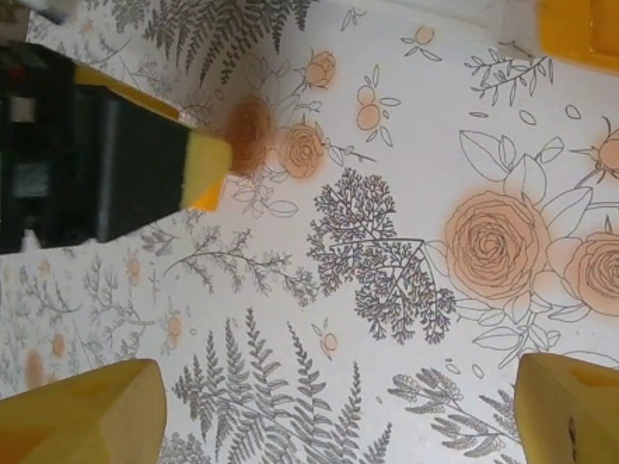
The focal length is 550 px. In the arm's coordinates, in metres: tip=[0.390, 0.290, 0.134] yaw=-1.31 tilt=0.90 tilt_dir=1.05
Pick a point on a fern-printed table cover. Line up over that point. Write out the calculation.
Fern-printed table cover: at (446, 208)
Where the gripper would land: (572, 317)
Offset right in the image: about -0.045 m
Offset up in the image: about 0.039 m
Image right, in the arm's axes = (cos(yaw), sin(yaw)) = (cos(-1.31), sin(-1.31)) = (0.258, -0.966)
Image up, in the arm's axes = (-sin(yaw), cos(yaw)) = (0.966, 0.258)
Move = offset right * image right + offset up * image up = -0.045 * (0.258, -0.966) + 0.039 * (0.966, 0.258) = (0.026, 0.054) m
Goal = tip + move = (0.390, 0.290) + (0.026, 0.054) = (0.416, 0.344) m
Distance to move = sqrt(0.026^2 + 0.054^2) = 0.060 m
Lined up already (within 0.02 m)? 0.060 >= 0.02, so no
